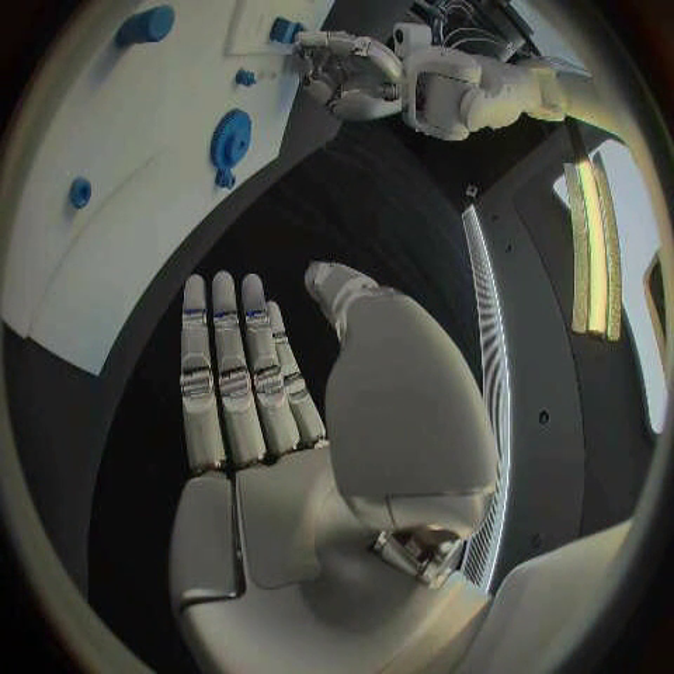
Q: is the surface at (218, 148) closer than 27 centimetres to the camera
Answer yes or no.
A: Yes
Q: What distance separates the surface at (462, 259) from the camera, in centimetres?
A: 154.9 centimetres
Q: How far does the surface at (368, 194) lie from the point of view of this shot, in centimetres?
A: 109.1 centimetres
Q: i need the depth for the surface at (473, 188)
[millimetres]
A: 1792 millimetres
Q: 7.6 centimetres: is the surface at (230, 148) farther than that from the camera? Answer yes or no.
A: Yes
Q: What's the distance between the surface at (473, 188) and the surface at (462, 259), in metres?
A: 1.143 metres
